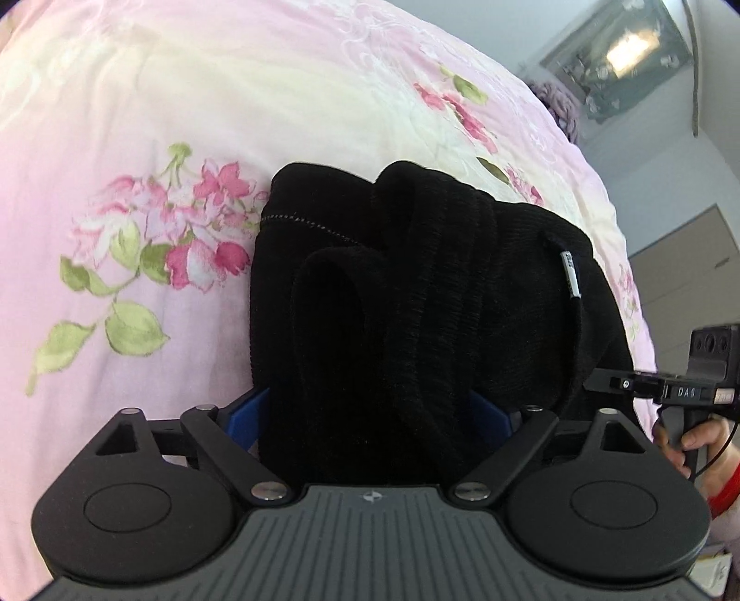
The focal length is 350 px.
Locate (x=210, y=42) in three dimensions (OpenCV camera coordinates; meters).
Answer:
(-0.138, -0.228, 0.198)

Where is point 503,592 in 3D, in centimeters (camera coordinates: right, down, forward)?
(1.9, 4.1, 3.5)

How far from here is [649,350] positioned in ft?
1.385

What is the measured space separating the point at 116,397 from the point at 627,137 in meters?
3.099

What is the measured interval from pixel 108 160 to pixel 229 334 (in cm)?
12.3

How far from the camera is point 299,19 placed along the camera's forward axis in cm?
27.7

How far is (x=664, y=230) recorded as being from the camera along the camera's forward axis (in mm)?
2025

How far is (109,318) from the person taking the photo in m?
0.117

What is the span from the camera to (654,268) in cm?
214.5

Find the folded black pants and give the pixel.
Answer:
[416, 296]

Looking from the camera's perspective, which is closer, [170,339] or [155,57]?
[170,339]

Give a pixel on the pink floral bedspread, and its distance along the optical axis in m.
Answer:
(139, 116), 0.148 m

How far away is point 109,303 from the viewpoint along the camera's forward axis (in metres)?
0.118

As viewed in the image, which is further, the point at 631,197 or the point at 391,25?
the point at 631,197

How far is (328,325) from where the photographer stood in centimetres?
13.7

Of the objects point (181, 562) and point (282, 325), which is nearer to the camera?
point (181, 562)

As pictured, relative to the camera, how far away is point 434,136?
0.985 feet

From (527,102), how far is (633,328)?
47.4cm

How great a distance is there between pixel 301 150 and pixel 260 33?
0.172 metres
